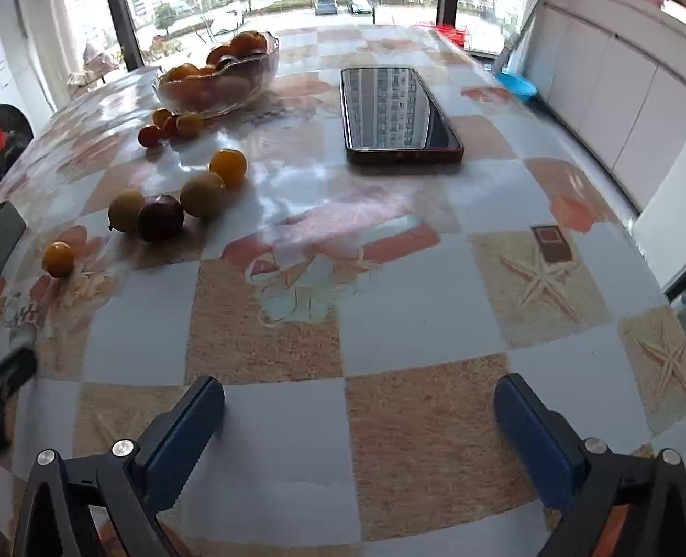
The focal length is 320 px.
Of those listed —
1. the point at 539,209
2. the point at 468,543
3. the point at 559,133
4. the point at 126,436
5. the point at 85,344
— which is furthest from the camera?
the point at 559,133

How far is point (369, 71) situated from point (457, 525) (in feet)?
1.105

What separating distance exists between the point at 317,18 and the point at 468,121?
10.802 feet

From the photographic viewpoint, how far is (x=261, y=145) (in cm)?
20.8

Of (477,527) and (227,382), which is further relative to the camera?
(227,382)

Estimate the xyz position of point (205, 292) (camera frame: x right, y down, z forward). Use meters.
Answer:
(-0.064, 0.006, 0.141)

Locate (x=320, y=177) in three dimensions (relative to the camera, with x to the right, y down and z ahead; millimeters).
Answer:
(-13, -59, 182)

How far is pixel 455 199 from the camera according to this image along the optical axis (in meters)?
0.168

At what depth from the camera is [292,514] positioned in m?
0.088

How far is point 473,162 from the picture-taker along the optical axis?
0.187m

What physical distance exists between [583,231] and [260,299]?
0.180 meters

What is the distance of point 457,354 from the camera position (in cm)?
11.8

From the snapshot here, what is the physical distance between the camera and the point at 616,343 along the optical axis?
110 millimetres

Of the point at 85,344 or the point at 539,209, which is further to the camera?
the point at 539,209

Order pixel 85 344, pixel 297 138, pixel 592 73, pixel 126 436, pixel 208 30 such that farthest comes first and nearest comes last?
1. pixel 208 30
2. pixel 592 73
3. pixel 297 138
4. pixel 85 344
5. pixel 126 436

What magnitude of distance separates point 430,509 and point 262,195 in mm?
171

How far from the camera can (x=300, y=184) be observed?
18.0 cm

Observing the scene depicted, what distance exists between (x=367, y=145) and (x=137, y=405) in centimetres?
18.7

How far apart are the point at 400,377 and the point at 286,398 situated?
0.043 metres

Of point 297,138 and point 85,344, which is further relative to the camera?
point 297,138

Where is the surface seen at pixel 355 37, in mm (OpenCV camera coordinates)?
(14, -347, 370)

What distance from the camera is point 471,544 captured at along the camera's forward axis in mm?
76

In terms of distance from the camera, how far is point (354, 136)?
192 mm
